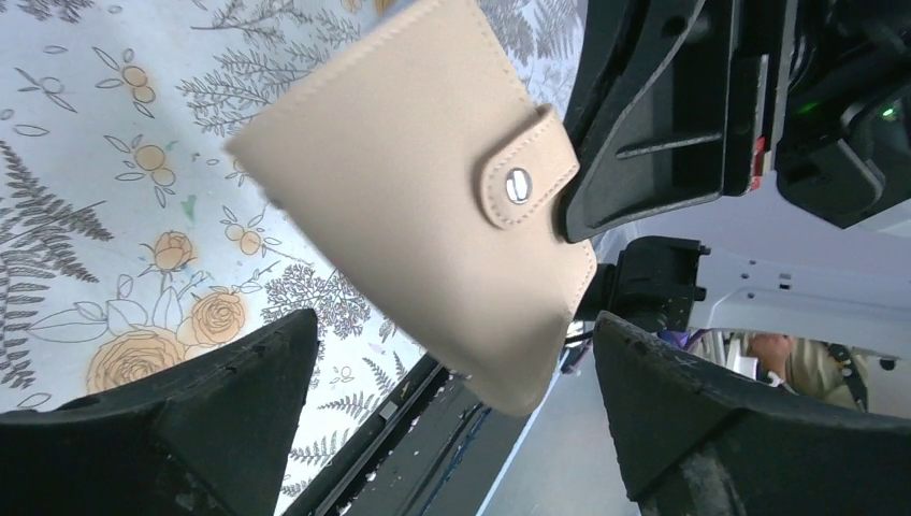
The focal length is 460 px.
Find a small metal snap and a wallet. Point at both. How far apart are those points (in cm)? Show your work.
Small metal snap: at (517, 177), depth: about 12.7 cm
Wallet: at (406, 153), depth: about 11.3 cm
Offset across the image: about 2.9 cm
Depth offset = 12.7 - 11.3 = 1.4 cm
Straight-line distance = sqrt(offset across the image^2 + depth offset^2) = sqrt(2.9^2 + 1.4^2) = 3.2 cm
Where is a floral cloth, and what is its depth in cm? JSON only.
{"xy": [156, 262], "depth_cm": 21.3}
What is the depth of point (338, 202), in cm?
10.9
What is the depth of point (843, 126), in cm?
22.0
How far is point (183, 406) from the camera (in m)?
0.078
